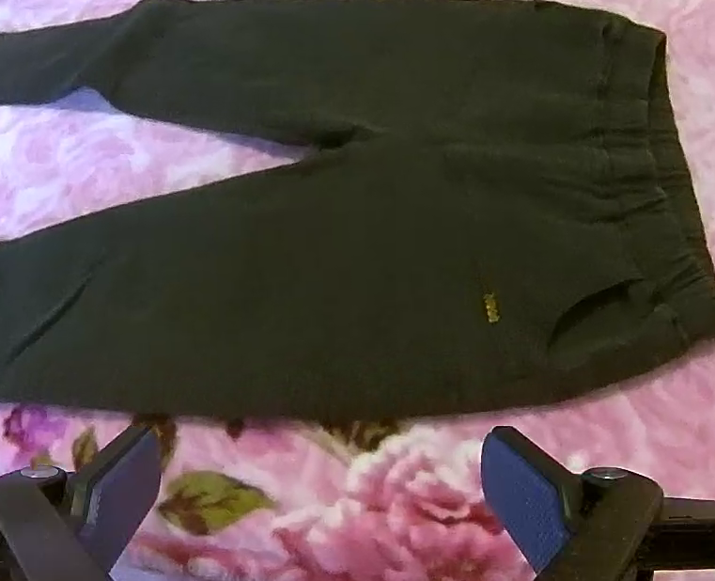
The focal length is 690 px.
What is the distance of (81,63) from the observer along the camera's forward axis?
74.8cm

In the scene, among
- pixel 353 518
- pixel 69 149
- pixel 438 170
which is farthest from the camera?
pixel 69 149

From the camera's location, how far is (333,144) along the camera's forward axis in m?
0.584

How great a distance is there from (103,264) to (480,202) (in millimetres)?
300

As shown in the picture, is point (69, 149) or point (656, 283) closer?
point (656, 283)

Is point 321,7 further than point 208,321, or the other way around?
point 321,7

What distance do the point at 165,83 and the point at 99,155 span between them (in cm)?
10.3

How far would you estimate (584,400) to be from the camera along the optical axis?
0.434m

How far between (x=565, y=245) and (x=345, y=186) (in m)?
0.171

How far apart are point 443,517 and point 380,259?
0.184 m

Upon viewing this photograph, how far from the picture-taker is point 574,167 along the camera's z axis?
0.499 meters

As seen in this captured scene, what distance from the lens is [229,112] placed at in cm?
63.9

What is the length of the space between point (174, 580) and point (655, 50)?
22.82 inches

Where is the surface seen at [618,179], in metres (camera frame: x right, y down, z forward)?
(0.190, -0.079, 0.488)

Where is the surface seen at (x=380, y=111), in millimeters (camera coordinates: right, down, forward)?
(21, -151, 591)

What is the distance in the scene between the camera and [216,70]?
0.682 metres

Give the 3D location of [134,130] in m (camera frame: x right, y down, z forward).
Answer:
(-0.220, -0.158, 0.668)

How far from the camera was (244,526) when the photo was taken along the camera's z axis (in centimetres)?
43.4

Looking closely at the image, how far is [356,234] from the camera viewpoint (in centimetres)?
51.3

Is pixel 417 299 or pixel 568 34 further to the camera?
pixel 568 34

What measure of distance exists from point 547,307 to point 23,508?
40.8cm

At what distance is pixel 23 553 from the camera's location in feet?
0.228

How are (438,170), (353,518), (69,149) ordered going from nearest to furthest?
(353,518), (438,170), (69,149)
